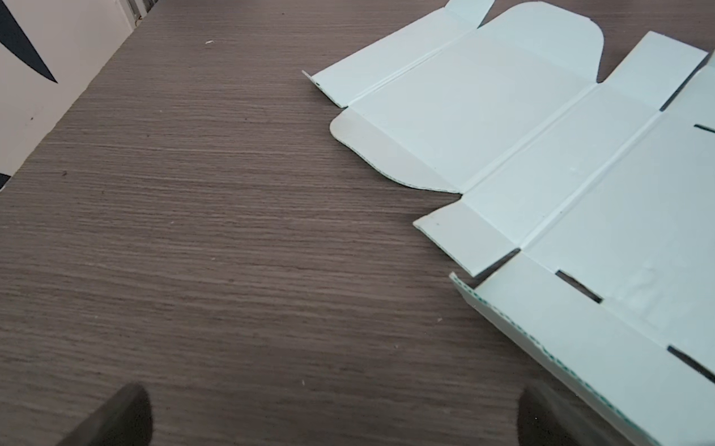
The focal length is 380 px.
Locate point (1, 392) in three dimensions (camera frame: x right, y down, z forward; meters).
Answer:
(-0.156, 0.070, 0.159)

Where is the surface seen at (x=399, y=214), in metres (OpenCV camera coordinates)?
(0.022, -0.005, 0.209)

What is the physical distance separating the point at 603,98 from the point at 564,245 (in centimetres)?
12.3

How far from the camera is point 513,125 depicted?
242 mm

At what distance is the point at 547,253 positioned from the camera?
0.626ft

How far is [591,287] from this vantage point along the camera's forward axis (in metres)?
0.18

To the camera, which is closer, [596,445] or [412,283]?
[596,445]

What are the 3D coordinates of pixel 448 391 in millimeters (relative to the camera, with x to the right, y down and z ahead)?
(35, 62, 160)

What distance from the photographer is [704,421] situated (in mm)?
151

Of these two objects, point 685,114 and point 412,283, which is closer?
point 412,283

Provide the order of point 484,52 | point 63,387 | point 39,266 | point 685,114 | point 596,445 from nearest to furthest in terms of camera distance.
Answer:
point 596,445 < point 63,387 < point 39,266 < point 685,114 < point 484,52

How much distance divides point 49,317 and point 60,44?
28.5cm

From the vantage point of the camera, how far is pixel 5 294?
0.19 meters

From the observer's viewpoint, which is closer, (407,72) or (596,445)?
(596,445)

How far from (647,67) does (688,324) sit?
0.593 ft

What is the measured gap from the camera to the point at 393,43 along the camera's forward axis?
30.0cm

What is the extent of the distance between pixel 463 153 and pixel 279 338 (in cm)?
14.1

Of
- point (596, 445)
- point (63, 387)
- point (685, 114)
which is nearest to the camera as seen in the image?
point (596, 445)

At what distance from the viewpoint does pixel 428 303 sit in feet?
0.59

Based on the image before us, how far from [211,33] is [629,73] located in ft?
1.12

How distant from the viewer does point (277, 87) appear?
11.21 inches

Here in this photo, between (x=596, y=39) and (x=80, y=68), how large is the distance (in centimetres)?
46.3

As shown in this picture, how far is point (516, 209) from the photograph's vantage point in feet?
0.67
